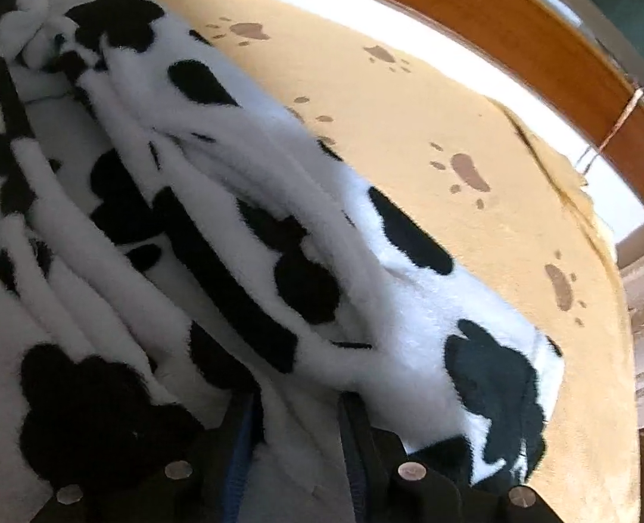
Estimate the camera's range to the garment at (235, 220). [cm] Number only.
12.5

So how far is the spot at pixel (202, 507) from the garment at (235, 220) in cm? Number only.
9.2

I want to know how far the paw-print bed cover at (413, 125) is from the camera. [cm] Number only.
29.8

